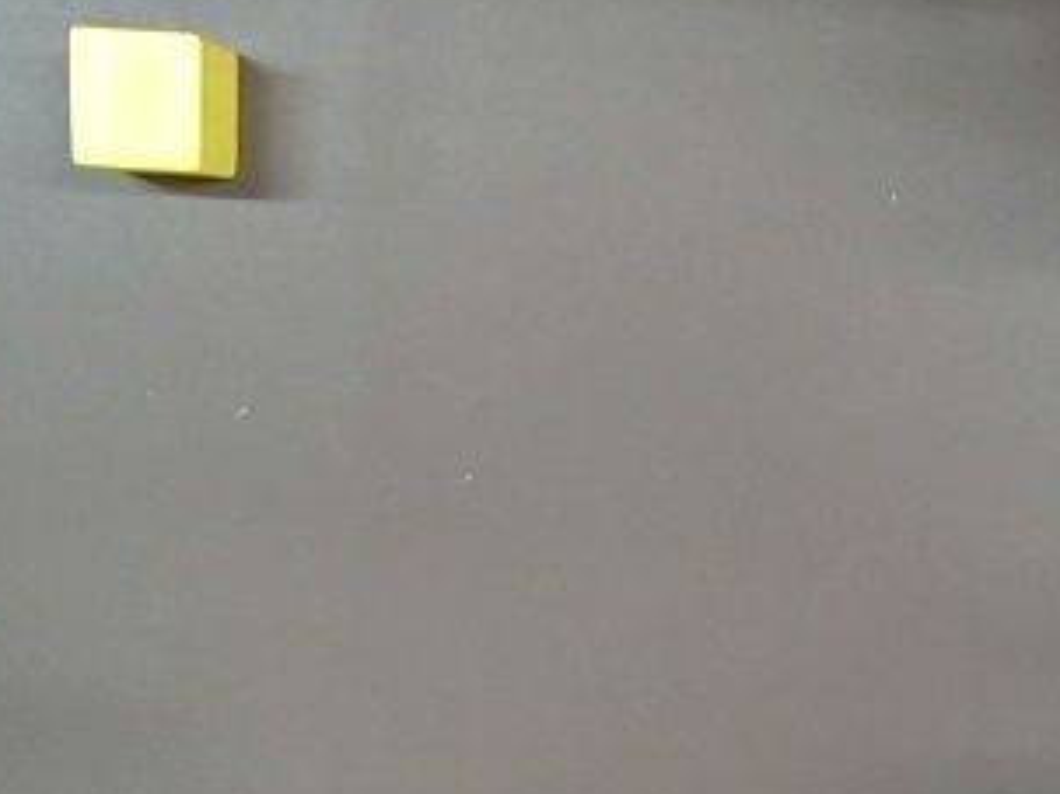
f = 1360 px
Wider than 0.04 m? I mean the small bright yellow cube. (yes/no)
Yes
